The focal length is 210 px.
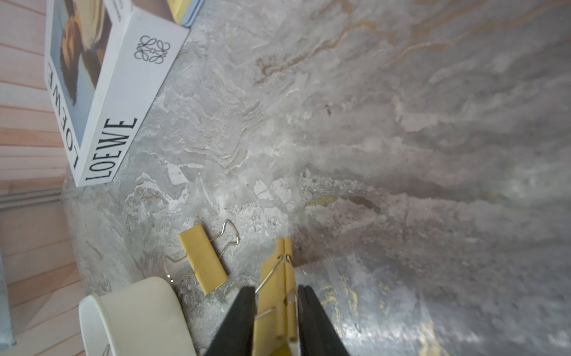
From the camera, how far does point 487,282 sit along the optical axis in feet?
0.273

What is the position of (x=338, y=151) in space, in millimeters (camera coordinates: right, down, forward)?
(27, -13, 108)

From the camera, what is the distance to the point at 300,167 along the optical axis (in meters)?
0.122

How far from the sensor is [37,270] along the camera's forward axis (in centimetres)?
58.5

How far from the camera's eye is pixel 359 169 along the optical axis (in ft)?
0.341

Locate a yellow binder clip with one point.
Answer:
[277, 278]

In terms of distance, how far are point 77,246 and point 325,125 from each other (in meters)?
0.756

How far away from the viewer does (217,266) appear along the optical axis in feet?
0.559

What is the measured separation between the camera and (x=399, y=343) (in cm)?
10.4

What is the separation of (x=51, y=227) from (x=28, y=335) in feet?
0.879

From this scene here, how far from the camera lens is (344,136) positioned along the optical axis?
10.6 cm

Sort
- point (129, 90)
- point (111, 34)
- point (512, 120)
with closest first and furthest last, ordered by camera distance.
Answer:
point (512, 120) < point (111, 34) < point (129, 90)

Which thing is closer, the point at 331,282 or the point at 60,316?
the point at 331,282

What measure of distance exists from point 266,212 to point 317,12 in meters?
0.109

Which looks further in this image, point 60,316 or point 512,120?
point 60,316

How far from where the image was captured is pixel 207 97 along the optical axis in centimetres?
16.1

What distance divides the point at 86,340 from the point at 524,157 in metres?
0.429

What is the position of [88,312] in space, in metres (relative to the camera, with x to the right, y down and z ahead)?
(-0.247, 0.159, 0.257)
